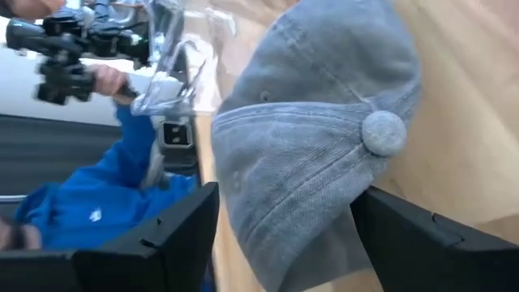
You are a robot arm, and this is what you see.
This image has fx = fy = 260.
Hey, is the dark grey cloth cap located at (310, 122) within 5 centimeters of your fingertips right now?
yes
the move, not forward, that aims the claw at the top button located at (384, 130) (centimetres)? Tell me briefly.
Just 3.4 centimeters right and 2.7 centimeters up.
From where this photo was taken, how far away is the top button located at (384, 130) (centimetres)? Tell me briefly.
Close to 9.6 centimeters.
